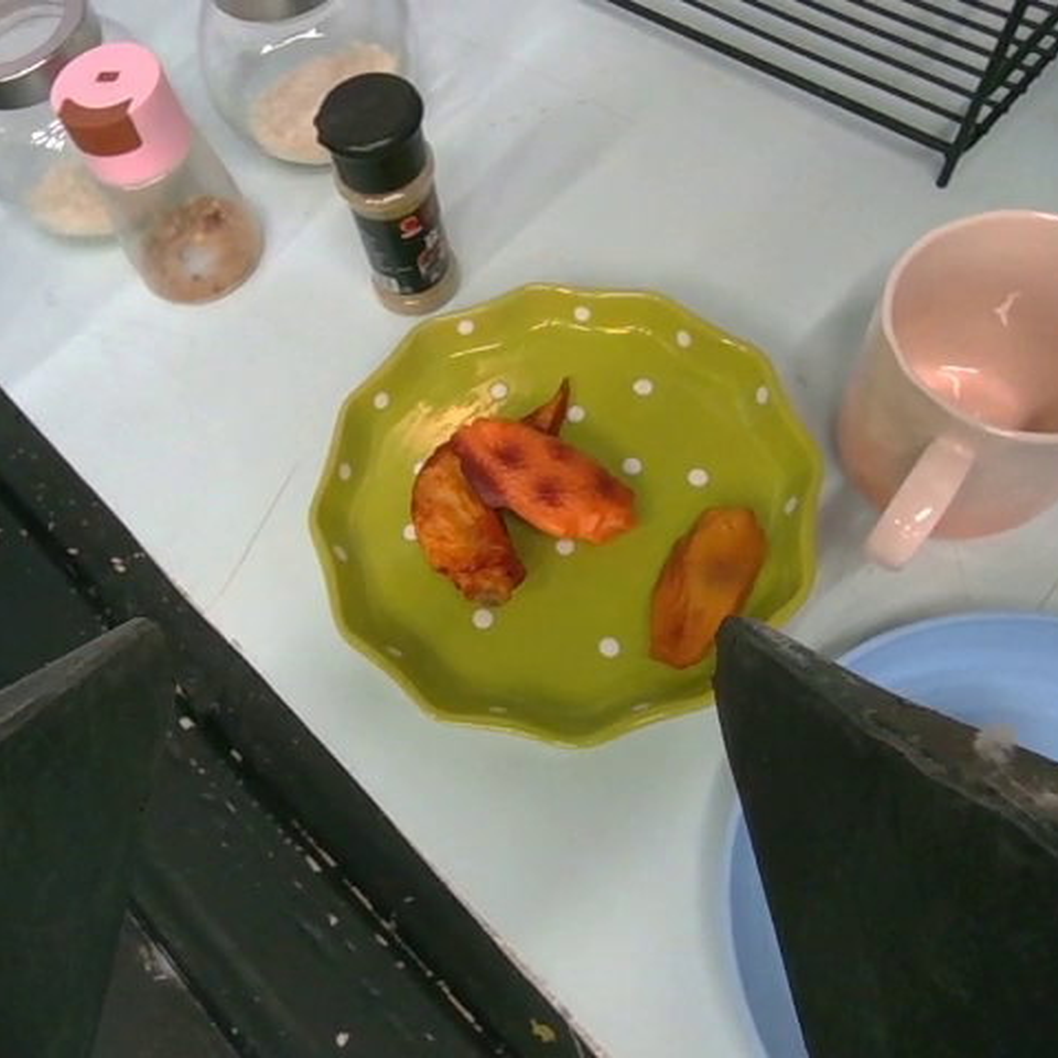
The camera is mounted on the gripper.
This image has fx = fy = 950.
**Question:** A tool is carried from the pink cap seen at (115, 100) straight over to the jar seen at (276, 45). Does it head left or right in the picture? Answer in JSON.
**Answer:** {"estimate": "right"}

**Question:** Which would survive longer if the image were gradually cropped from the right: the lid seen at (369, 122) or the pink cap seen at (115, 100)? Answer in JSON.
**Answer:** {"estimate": "the pink cap"}

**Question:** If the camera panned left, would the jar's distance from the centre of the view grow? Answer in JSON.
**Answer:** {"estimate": "no"}

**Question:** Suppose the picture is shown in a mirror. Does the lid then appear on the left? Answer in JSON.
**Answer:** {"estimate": "no"}

